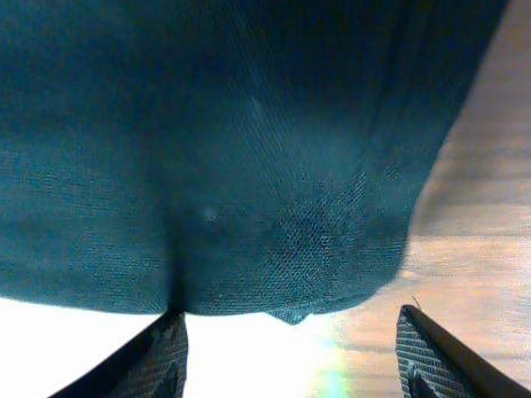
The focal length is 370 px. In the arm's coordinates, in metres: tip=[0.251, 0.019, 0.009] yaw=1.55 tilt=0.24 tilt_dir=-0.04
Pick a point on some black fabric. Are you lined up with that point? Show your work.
Black fabric: pixel (184, 141)
Where the gripper would land: (289, 266)
Offset right in the picture ≈ -0.024 m
Offset up in the picture ≈ 0.044 m
Picture right, in the arm's axes = (cos(yaw), sin(yaw)) = (cos(1.55), sin(1.55)) = (0.021, 1.000)
Picture up, in the arm's axes = (-sin(yaw), cos(yaw)) = (-1.000, 0.021)
Move = offset right * picture right + offset up * picture up = -0.024 * (0.021, 1.000) + 0.044 * (-1.000, 0.021) = (-0.045, -0.023) m
New position = tip + move = (0.251, 0.019) + (-0.045, -0.023) = (0.206, -0.004) m
Distance to move = sqrt((-0.045)^2 + (-0.023)^2) = 0.051 m
Lined up (within 0.02 m)? 0.051 >= 0.02, so no
